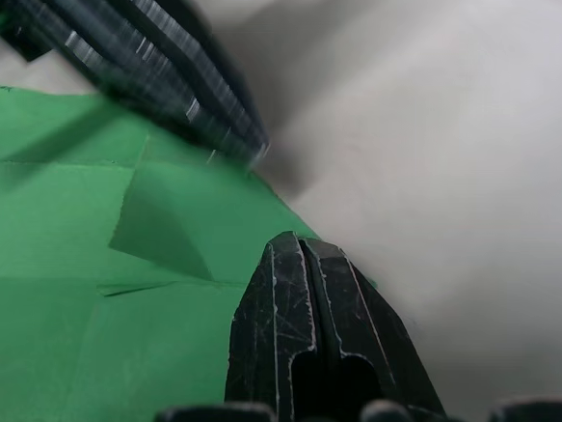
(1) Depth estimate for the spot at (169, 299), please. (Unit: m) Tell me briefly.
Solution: 0.098 m, roughly.
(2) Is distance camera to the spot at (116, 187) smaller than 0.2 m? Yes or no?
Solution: Yes
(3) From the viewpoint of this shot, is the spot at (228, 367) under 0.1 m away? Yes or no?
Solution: Yes
